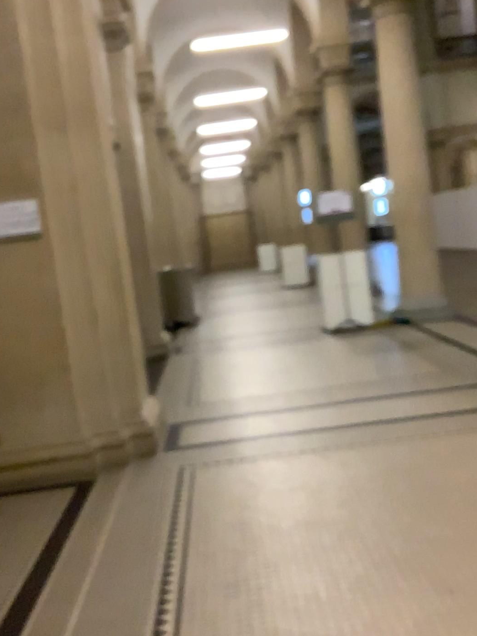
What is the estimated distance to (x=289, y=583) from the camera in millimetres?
2976

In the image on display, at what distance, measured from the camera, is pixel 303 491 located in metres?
4.00

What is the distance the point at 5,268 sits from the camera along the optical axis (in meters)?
4.72

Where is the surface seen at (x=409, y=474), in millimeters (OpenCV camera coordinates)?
(923, 843, 4055)

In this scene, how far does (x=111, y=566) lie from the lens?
3.35 meters

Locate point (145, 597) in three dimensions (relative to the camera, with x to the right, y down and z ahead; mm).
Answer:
(-377, 1133, 3019)

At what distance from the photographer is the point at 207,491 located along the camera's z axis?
4187mm

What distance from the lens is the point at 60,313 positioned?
15.7 feet

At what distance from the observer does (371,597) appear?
9.15 feet

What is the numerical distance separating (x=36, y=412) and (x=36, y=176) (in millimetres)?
1529

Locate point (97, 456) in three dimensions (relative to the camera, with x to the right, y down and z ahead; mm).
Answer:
(-941, 930, 4952)

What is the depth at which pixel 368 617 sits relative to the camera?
2650 mm

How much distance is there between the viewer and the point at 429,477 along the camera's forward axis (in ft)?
13.0
